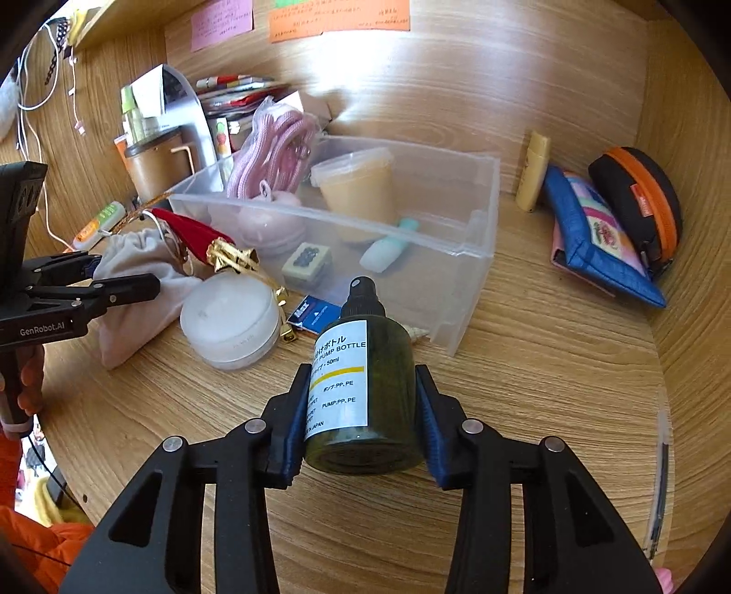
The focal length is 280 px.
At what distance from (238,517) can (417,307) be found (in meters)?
0.133

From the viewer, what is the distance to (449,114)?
0.291 m

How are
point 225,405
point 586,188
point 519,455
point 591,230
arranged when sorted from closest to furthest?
point 519,455
point 225,405
point 591,230
point 586,188

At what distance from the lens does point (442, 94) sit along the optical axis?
27.5 centimetres

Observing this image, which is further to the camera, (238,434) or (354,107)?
(354,107)

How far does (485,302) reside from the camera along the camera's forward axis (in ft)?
0.647

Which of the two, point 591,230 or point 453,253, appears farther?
point 591,230

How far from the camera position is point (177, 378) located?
156 millimetres

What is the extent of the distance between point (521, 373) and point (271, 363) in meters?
0.158

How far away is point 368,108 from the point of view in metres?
0.321

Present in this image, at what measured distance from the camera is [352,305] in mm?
124

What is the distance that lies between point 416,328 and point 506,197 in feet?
0.908

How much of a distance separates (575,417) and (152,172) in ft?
1.632

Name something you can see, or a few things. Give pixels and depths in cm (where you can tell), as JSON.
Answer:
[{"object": "wooden counter", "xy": [526, 366], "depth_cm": 15.8}, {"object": "small white-and-green tube", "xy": [386, 247], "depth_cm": 13.3}, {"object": "pale lidded cup", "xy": [359, 183], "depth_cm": 18.9}, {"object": "dark green pump bottle", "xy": [389, 389], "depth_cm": 8.4}, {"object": "orange zip", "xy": [640, 201]}, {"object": "pink cord", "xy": [270, 151]}]

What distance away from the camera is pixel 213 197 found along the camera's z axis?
16.9cm

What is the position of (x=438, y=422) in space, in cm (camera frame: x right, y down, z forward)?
(2.3, 3.6, 7.7)

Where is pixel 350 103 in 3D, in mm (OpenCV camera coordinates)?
(-14, -279, 321)

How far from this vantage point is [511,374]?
0.155 m
